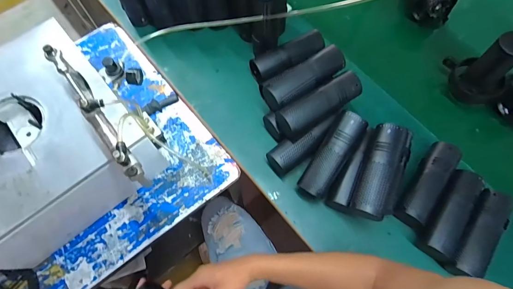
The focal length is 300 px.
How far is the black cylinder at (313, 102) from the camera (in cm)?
55.7
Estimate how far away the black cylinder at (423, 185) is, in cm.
55.8
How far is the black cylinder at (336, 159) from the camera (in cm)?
56.0
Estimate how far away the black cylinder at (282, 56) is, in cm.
65.2
